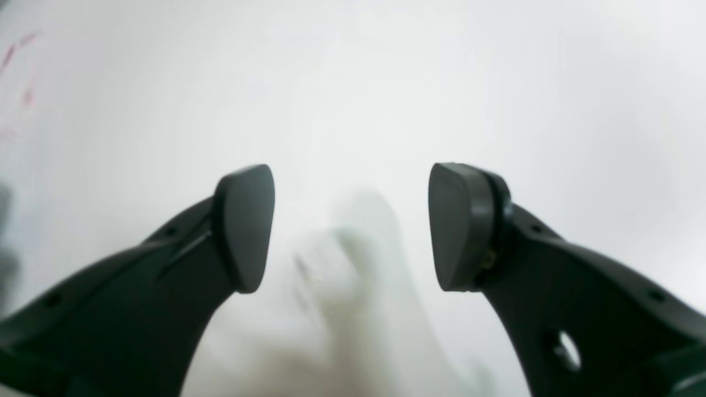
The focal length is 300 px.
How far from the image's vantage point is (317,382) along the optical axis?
12.9 centimetres

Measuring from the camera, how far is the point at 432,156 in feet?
0.542

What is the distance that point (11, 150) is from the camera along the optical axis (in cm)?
19.9

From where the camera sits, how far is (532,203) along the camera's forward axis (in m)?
0.148
